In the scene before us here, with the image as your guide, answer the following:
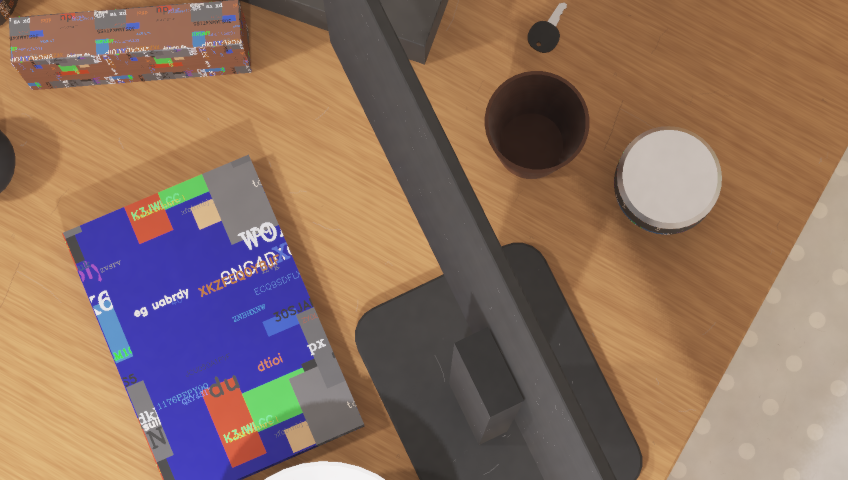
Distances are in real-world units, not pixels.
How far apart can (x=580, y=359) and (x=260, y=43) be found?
0.375 metres

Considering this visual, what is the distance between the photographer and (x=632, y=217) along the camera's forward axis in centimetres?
157.9

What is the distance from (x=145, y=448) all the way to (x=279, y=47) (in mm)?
350

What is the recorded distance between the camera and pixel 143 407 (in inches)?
61.04

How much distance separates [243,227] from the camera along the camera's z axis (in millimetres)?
1576

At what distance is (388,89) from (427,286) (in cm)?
37.2

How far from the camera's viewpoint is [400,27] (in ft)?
5.142

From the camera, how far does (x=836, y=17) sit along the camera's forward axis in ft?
5.341

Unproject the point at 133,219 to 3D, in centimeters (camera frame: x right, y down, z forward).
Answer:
(-23.6, -1.7, 157.7)

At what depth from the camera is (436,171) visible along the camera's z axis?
117.7cm

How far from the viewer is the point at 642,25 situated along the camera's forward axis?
1.627 m

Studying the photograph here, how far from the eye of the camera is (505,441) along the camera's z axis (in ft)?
5.106

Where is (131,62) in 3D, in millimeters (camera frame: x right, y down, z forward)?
(-235, -142, 1558)

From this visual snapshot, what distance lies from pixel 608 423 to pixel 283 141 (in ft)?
1.159
